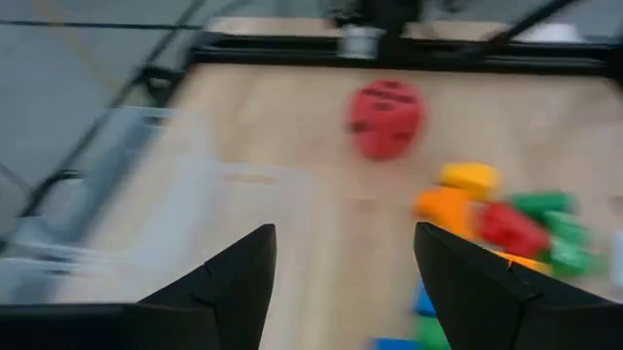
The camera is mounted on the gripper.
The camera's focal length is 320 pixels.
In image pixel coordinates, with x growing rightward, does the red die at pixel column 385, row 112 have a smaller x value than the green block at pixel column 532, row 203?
yes
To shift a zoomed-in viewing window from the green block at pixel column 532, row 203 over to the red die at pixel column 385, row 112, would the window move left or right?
left
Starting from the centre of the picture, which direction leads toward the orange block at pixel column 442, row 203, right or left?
right
